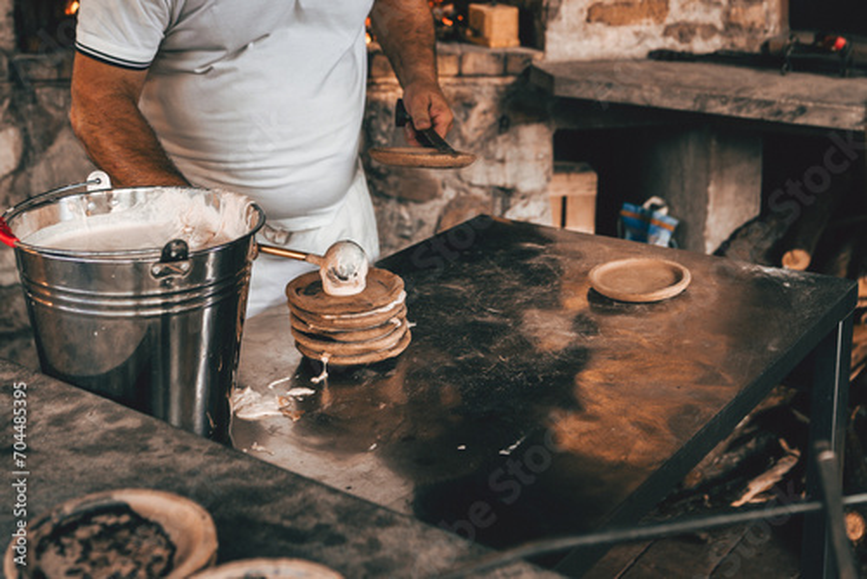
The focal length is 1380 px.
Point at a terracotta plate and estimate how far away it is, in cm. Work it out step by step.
Pixel: (640, 279)
Edge pixels: (590, 279), (690, 279)
Size in pixels = 690 - 590 = 100 px
True size ≈ 15.5 cm
Depth = focal length × true size / size in pixels = 1380 × 15.5 / 100 = 213.9 cm
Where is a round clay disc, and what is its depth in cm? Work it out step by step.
Pixel: (345, 304)
Edge pixels: (286, 297), (403, 290)
Size in pixels = √((403 - 286)² + (297 - 290)²) = 117 px
True size ≈ 15.5 cm
Depth = focal length × true size / size in pixels = 1380 × 15.5 / 117 = 182.8 cm
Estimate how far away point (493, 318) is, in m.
2.037
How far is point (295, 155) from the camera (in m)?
2.370
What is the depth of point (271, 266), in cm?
249.7
